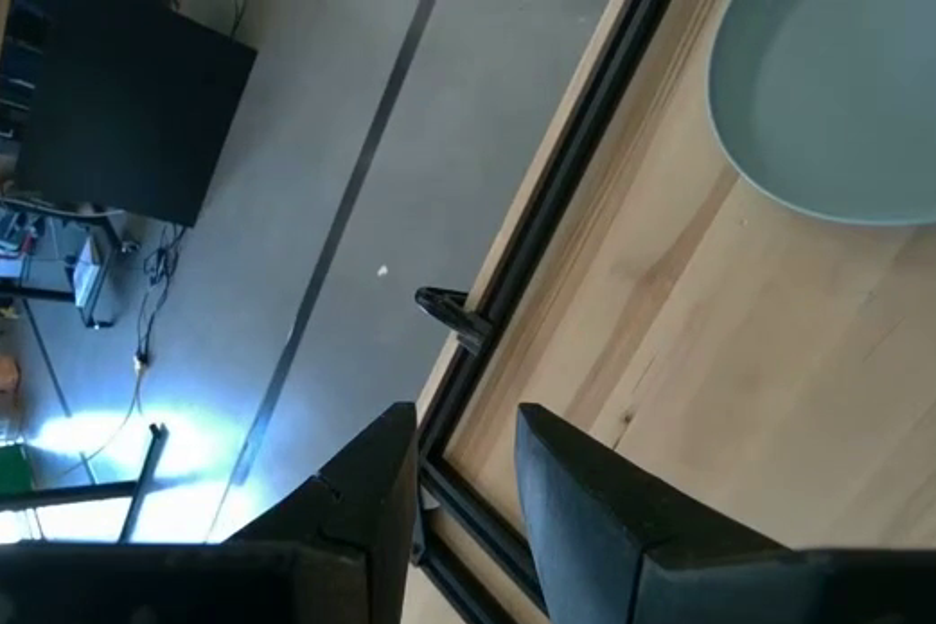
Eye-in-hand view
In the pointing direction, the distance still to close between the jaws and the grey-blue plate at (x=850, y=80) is 23.3 cm.
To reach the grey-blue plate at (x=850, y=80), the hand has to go right.
